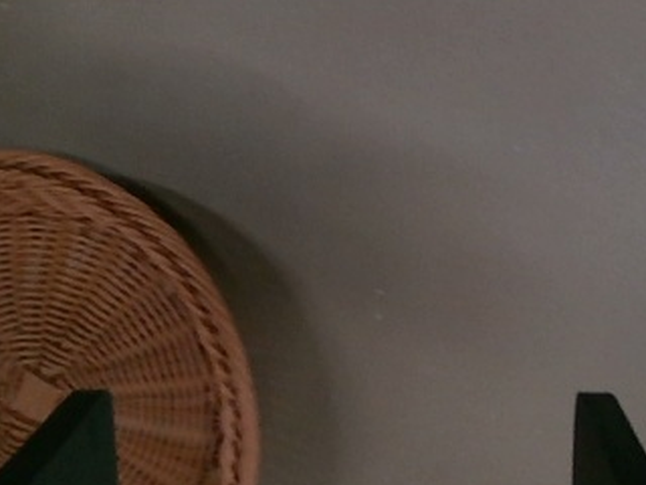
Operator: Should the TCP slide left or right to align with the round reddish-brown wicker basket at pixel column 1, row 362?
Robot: Left
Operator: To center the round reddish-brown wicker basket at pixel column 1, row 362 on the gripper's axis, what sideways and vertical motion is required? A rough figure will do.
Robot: Left: 9 inches, then down: 5 inches
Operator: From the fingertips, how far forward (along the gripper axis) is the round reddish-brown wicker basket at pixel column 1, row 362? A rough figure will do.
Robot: Around 11 inches
